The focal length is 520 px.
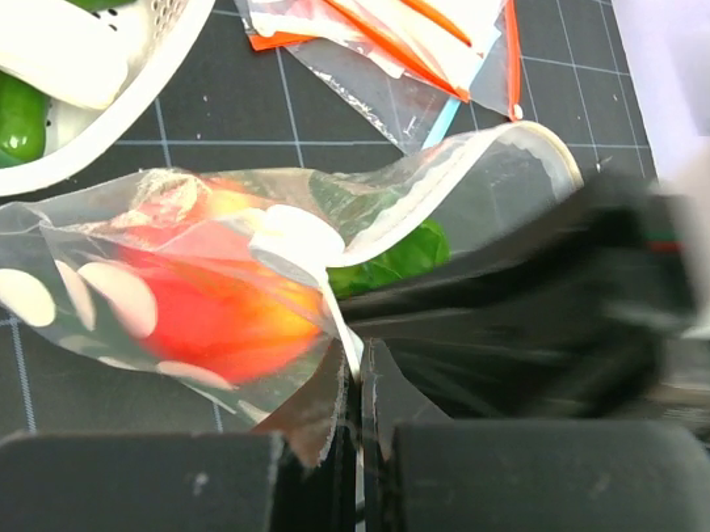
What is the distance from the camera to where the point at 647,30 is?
2.484ft

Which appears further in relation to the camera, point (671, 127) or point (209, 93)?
point (671, 127)

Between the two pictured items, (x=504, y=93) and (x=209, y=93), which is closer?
(x=209, y=93)

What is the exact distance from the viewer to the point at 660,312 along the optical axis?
0.411ft

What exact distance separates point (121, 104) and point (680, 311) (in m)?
0.265

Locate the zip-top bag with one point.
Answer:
[501, 165]

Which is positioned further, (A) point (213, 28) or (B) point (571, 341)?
(A) point (213, 28)

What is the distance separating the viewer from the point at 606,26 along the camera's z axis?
72.1cm

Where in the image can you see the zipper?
(547, 146)

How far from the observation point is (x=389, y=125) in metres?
0.473

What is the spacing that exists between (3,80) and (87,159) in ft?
0.288

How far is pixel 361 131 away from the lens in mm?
457

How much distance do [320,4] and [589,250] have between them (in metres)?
0.391

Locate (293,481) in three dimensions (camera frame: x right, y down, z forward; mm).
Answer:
(-5, 17, 40)

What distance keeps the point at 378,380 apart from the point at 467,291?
7.8 centimetres

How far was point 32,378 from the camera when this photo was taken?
0.978 feet

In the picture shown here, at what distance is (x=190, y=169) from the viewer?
371 mm

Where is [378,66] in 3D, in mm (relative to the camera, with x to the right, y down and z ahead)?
(22, -184, 479)

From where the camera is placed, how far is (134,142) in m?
0.355
